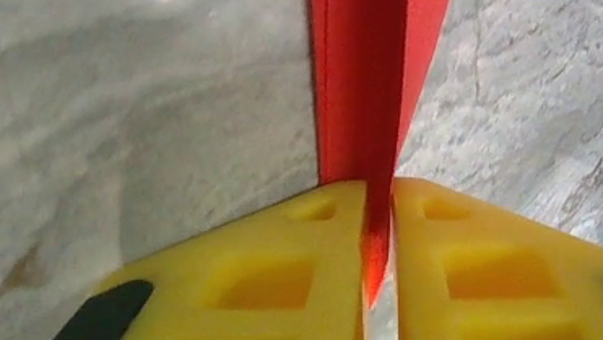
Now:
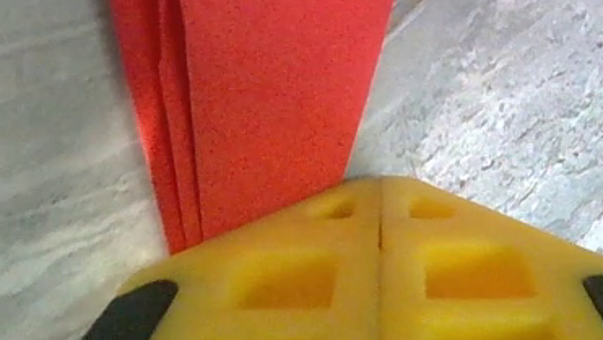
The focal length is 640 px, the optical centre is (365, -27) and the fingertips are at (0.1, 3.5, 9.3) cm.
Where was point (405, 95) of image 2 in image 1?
out of view
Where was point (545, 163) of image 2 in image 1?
[574, 46]
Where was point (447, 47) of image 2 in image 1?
out of view
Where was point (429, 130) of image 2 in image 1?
out of view
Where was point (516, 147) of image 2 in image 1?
[554, 19]
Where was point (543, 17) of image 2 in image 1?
out of view
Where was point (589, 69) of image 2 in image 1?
out of view
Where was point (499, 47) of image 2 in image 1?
out of view
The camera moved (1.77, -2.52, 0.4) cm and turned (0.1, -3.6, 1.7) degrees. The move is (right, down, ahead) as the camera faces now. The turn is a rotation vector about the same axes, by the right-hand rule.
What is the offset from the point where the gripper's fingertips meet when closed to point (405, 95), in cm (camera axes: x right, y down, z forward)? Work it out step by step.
Match in image 1: out of view, so can't triangulate
Estimated depth ≈ 9.4 cm
Right of the camera = (x - centre x) · depth / focal length = (405 - 365) · 9.4 / 640 = 0.6 cm
Down from the camera = (y - centre y) · depth / focal length = (95 - (-27)) · 9.4 / 640 = 1.8 cm
From the fingertips = (right, down, depth) - fingertips = (0.6, 1.8, 9.4) - (0.1, 3.5, 9.3) = (0.5, -1.7, 0.1) cm
Between the fingers? maybe
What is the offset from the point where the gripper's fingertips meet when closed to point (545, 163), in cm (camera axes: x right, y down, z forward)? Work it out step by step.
Match in image 1: (574, 46)
Lens distortion: small
Without the rotation = (574, 46) rotated by (-0.1, 3.6, -1.7) degrees = (622, 42)
Shift in y = 42 - 163 = -121 px
Pixels from centre = 42 - (-27) = 69 px
Depth = (focal length · move down - pixels from centre · move ahead) / shift = (640 · (-2.52) - 69 · 0.4) / (-121) = (-1612.8 - 27.6) / (-121) = -1640.4 / (-121) = 13.6 cm
Right of the camera = (x - centre x) · depth / focal length = (545 - 365) · 13.6 / 640 = 3.8 cm
Down from the camera = (y - centre y) · depth / focal length = (163 - (-27)) · 13.6 / 640 = 4.0 cm
From the fingertips = (right, down, depth) - fingertips = (3.8, 4.0, 13.6) - (0.1, 3.5, 9.3) = (3.7, 0.5, 4.3) cm
Between the fingers? no
